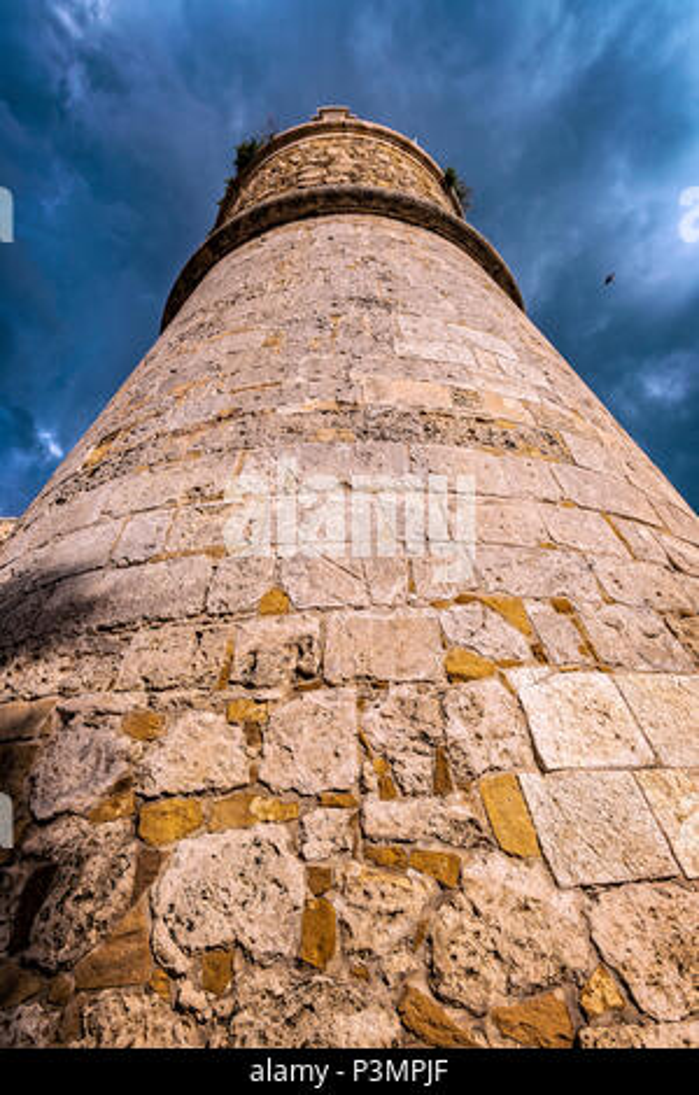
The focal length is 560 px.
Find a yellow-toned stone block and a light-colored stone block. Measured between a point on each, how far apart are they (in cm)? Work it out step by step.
Yellow-toned stone block: at (509, 814), depth ≈ 178.9 cm
Light-colored stone block: at (597, 828), depth ≈ 179.1 cm
Difference in the image plane ≈ 28.9 cm
Depth difference = 179.1 - 178.9 = 0.2 cm
Straight-line distance = √(difference in the image plane² + depth difference²) = √(28.9² + 0.2²) = 28.9 cm
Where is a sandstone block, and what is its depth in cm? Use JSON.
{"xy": [506, 935], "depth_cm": 159.5}
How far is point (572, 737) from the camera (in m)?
1.98
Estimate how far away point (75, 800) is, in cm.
186.9
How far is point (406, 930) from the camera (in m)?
1.60
